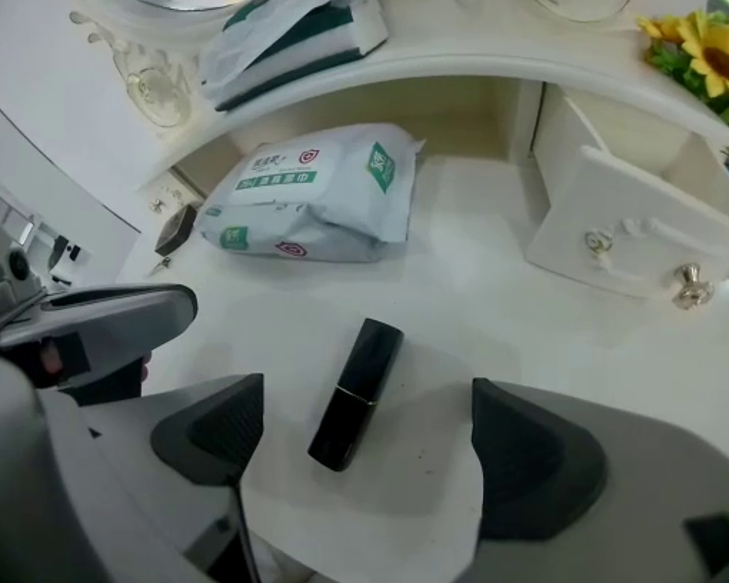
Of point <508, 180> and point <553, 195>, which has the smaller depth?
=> Closer: point <553, 195>
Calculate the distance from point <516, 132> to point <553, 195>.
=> It comes to 0.060 metres.
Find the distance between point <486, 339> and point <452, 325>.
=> The distance is about 0.020 metres.
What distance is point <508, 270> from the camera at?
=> 0.113 metres from the camera.
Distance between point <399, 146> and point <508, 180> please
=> Estimated: 0.088 metres.
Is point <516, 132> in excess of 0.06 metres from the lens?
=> yes
